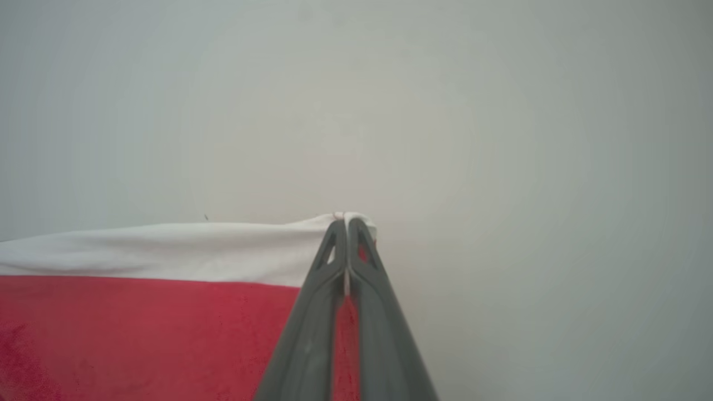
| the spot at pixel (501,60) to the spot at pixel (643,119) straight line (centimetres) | 16.1 |
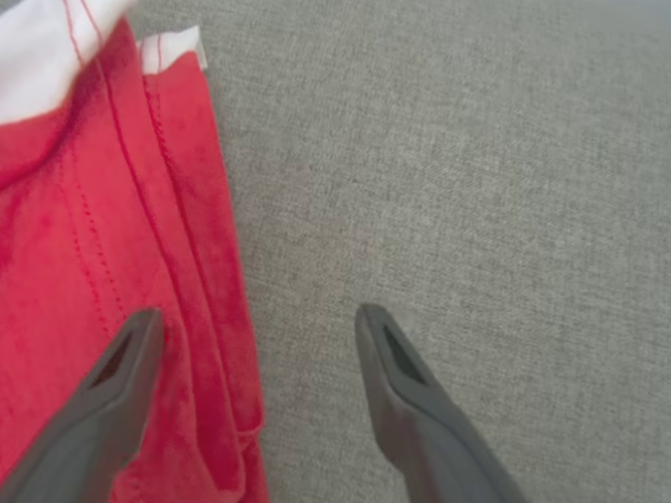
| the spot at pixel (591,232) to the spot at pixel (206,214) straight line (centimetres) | 10.9 |
